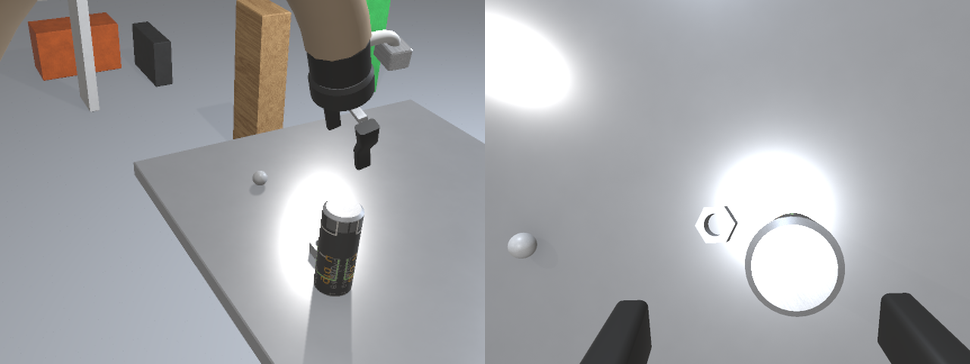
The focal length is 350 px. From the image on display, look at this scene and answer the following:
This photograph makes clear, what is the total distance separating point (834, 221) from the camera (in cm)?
31.0

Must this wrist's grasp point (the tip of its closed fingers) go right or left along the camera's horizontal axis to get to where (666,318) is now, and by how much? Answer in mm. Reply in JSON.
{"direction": "left", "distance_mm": 68}

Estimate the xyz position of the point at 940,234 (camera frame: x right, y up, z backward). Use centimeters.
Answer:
(17.9, -4.4, -29.4)

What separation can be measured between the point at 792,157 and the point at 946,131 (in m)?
0.131

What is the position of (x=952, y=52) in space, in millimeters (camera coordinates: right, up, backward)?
(195, 112, -302)

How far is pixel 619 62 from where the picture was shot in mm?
361

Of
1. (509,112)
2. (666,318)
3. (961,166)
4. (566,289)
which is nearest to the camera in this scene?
(961,166)

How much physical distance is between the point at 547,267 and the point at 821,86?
0.325m

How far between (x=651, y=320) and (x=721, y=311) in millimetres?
70

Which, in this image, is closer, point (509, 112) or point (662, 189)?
point (662, 189)

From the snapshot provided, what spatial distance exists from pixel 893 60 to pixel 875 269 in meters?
0.184

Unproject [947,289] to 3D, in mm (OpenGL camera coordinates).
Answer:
(182, -89, -290)

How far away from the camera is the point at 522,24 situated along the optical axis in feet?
1.266

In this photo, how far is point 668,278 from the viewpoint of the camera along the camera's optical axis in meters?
0.335

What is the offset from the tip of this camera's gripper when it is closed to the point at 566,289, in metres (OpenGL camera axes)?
(-0.174, -0.067, -0.253)

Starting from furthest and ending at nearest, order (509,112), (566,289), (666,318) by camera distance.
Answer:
(509,112) → (566,289) → (666,318)

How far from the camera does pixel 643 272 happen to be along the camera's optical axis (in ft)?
1.115

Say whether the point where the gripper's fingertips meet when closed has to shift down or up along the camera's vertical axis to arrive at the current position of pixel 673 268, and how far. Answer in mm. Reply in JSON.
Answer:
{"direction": "down", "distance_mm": 41}

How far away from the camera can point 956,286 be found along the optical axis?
0.948ft

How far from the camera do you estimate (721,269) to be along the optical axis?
32.6 cm

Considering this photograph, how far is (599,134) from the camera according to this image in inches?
14.14

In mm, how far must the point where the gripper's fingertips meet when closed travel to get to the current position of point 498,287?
373

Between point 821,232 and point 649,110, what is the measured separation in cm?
23.2

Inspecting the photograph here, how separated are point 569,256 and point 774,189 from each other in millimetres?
218

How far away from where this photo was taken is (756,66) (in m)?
0.333

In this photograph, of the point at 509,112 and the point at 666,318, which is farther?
the point at 509,112
